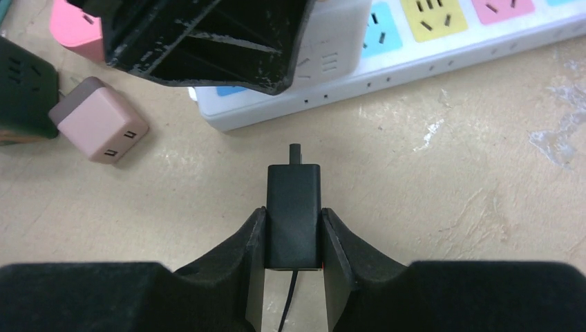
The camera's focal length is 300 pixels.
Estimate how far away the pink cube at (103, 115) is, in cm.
19.1
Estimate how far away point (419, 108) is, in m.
0.21
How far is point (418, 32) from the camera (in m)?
0.18
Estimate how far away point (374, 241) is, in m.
0.20
